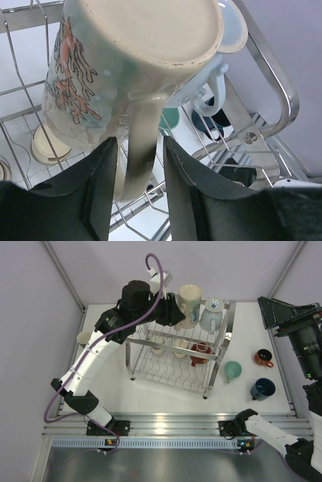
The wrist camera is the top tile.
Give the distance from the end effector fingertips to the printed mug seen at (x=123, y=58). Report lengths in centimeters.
7.1
